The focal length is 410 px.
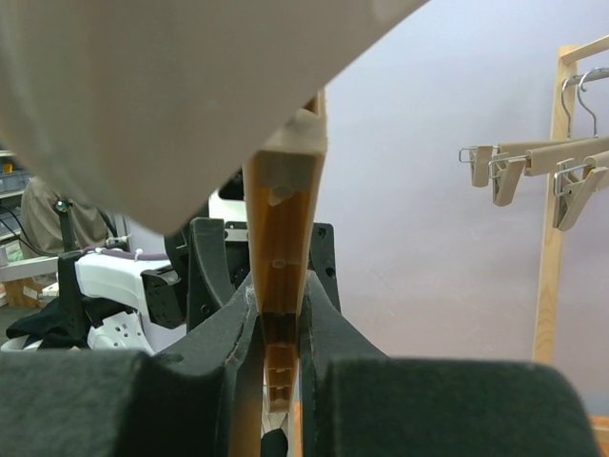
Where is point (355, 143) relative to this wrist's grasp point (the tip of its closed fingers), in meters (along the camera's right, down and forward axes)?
(0.093, -0.163, 0.546)

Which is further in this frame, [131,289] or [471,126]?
[471,126]

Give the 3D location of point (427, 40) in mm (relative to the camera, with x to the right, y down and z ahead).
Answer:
(192, -294, 635)

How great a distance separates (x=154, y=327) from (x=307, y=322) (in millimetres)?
542

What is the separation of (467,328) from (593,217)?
0.908 ft

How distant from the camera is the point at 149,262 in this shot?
0.458m

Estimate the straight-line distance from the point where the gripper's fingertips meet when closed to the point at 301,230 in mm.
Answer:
73

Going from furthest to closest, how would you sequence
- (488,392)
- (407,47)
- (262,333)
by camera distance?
(407,47) → (262,333) → (488,392)

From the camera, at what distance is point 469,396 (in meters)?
0.031

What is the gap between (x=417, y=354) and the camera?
77.1 centimetres

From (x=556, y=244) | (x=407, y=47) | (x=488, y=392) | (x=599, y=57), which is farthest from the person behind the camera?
(x=407, y=47)

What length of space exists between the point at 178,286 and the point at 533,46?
61.3cm

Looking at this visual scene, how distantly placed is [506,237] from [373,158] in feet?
0.859

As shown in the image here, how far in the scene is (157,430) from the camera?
0.139 ft

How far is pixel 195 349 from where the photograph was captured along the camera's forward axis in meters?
0.077

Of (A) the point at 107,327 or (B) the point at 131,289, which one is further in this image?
(A) the point at 107,327

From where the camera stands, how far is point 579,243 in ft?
2.216

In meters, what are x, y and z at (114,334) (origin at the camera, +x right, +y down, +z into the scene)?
(-0.261, 0.146, 0.558)

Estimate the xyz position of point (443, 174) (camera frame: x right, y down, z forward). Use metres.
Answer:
(0.233, -0.090, 0.683)

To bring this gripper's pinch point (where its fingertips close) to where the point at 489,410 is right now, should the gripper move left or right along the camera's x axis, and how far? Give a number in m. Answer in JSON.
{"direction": "right", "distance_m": 0.021}

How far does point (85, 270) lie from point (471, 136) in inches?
23.97

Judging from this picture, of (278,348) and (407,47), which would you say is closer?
(278,348)

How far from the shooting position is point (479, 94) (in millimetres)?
643

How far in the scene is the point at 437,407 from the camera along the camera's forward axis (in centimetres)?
3.1

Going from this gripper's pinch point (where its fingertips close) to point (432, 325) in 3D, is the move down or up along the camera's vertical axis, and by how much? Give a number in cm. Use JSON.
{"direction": "down", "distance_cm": 15.9}

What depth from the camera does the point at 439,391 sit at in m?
0.031

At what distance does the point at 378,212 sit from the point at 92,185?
0.684 meters
